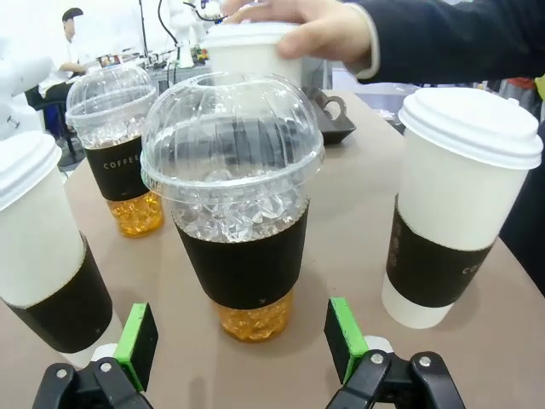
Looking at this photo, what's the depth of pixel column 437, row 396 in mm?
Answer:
74 millimetres
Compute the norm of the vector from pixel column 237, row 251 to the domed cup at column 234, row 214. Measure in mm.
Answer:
24 millimetres
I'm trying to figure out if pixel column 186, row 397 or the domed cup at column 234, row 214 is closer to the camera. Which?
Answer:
The domed cup at column 234, row 214
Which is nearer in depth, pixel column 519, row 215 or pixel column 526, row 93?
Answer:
Pixel column 519, row 215
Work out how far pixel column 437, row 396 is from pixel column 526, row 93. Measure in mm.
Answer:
2799 millimetres
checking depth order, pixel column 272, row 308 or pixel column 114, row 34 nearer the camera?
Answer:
Pixel column 272, row 308
